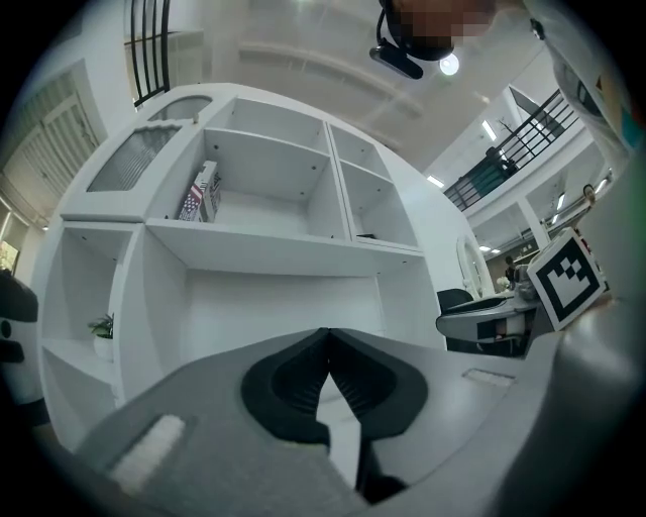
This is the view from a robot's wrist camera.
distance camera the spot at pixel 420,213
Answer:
Roughly 1.073 m from the viewpoint.
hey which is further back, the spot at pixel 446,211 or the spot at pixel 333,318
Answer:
The spot at pixel 446,211, it's more distant.
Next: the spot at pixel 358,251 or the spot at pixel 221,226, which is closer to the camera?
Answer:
The spot at pixel 221,226, by the look of it.
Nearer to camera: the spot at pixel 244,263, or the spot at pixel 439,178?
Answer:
It's the spot at pixel 244,263.
